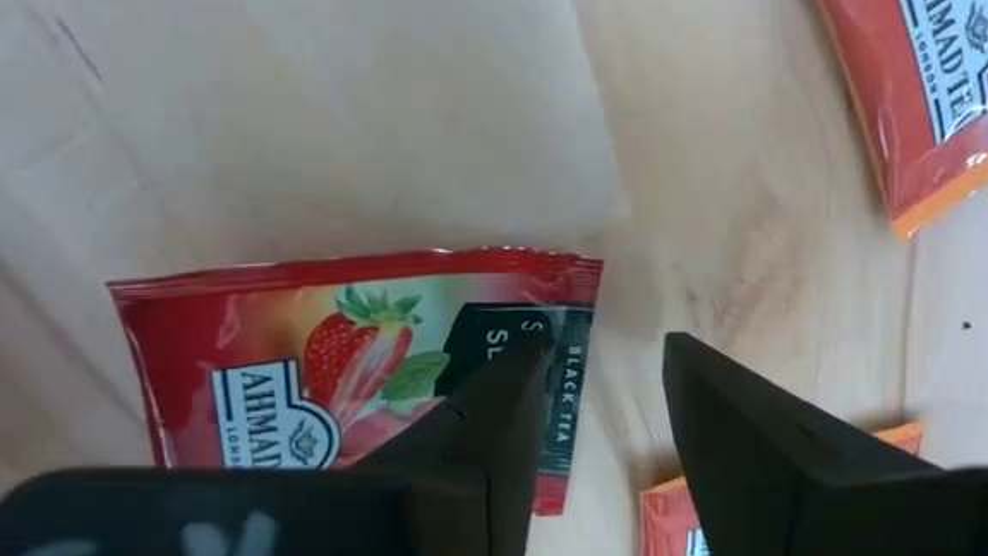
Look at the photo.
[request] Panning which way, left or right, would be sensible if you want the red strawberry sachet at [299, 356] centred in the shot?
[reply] left
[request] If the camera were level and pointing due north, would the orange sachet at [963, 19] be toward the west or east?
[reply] east
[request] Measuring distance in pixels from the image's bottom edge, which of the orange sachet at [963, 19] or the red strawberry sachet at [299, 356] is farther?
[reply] the orange sachet
